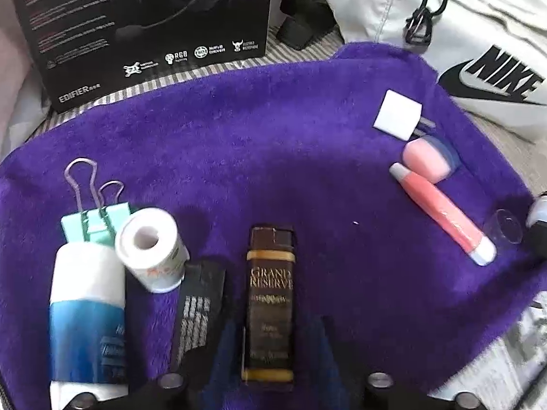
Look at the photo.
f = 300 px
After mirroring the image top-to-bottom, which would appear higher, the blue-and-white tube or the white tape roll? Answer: the blue-and-white tube
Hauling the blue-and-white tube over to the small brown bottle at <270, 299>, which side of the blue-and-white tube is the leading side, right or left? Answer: right
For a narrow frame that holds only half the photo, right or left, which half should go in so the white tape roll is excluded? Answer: right
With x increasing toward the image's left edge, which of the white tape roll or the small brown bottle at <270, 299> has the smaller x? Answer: the small brown bottle
